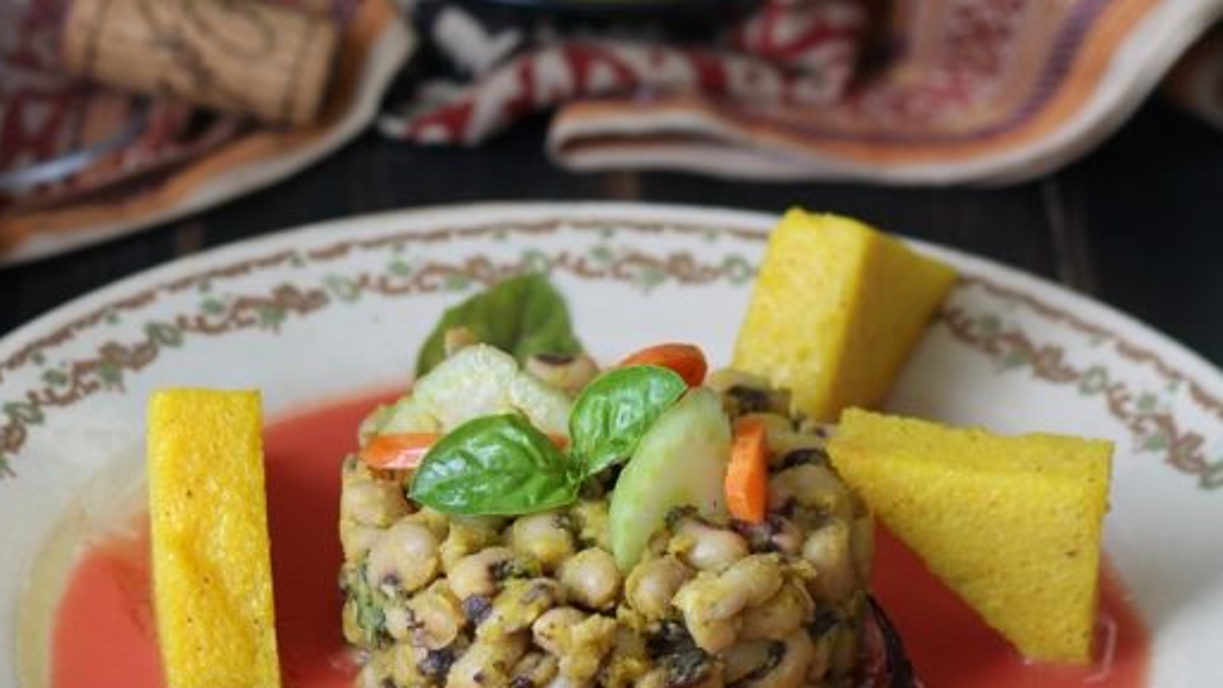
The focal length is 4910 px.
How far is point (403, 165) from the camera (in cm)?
88.0
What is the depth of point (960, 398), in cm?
75.6
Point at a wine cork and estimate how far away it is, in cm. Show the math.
Pixel: (198, 44)
Edges: (67, 13), (329, 77)
Apparent size = sqrt((329 - 67)^2 + (77 - 13)^2) = 270 px
Actual size ≈ 4.8 cm
Depth = focal length * actual size / apparent size = 4910 * 4.8 / 270 = 87.3 cm
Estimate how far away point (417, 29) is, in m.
0.902
